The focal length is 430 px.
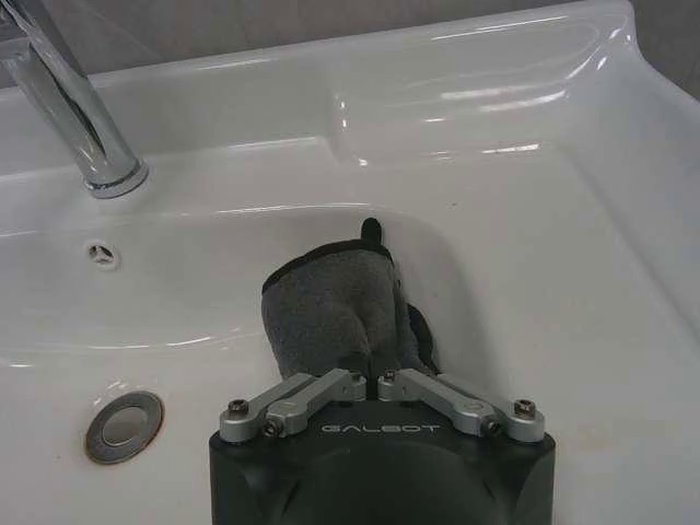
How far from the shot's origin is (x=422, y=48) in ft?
1.04

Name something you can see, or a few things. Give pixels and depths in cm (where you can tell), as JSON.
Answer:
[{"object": "towel", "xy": [329, 312]}, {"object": "drain", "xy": [124, 424], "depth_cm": 33.8}]

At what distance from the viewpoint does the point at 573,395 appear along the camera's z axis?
0.560 feet

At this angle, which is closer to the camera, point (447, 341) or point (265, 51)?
point (447, 341)

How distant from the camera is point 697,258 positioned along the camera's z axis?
194mm

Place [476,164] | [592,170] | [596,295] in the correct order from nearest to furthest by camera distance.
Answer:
[596,295]
[592,170]
[476,164]

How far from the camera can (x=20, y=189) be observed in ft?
1.25

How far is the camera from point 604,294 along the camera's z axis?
20.1 centimetres

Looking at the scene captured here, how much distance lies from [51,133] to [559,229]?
410 mm

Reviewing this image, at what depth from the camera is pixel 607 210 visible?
0.785 ft

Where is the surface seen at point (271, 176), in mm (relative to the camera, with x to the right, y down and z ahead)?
(-57, -69, 332)

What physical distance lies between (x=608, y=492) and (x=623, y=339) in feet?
0.22

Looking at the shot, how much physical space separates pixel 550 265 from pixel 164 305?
0.943 ft

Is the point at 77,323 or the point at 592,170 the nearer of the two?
the point at 592,170

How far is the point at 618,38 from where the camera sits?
29.4cm

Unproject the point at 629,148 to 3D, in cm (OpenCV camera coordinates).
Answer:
(17.0, -7.0, 25.3)

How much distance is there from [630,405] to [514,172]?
167 mm

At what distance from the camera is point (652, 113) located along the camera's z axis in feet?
0.82
